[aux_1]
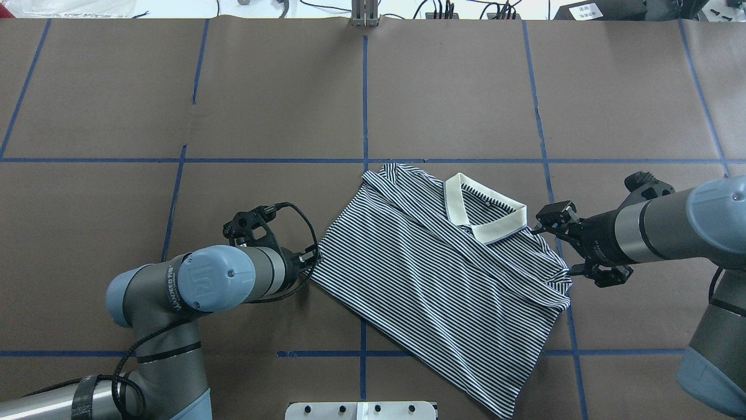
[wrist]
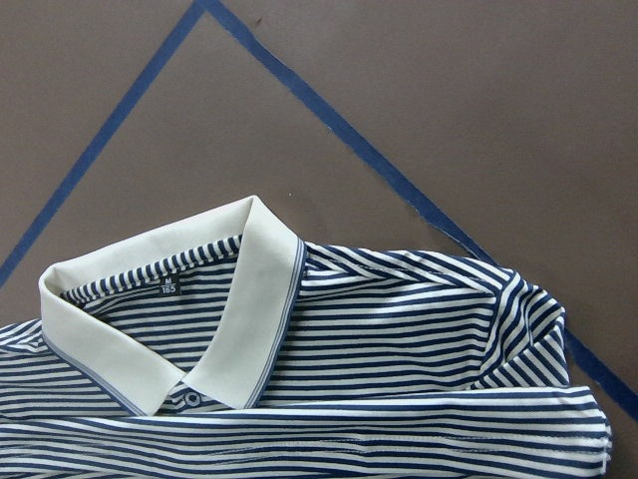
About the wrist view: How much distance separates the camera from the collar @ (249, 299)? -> 27.0 cm
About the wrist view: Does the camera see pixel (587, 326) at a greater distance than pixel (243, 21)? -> no
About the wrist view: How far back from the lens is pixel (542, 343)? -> 23.4 cm
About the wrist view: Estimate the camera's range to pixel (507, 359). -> 24.3 cm
